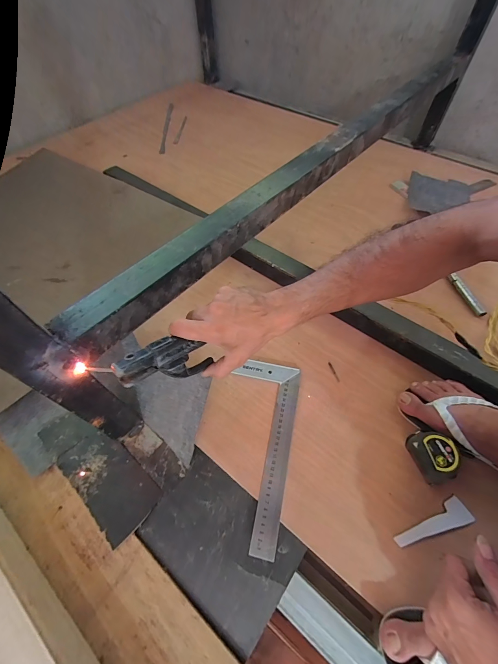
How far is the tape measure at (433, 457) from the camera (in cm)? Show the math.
Opposite edges: (417, 431), (447, 481)
True size ≈ 9.6 cm
Size in the image = √((447 - 417)² + (481 - 431)²) = 58 px
Focal length ≈ 290 px
Depth = focal length · true size / size in the image = 290 · 9.6 / 58 = 48.0 cm
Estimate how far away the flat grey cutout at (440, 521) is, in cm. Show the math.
Opposite edges: (401, 548), (463, 503)
True size ≈ 11.5 cm
Size in the image = √((463 - 401)² + (548 - 503)²) = 77 px
Depth = focal length · true size / size in the image = 290 · 11.5 / 77 = 43.3 cm
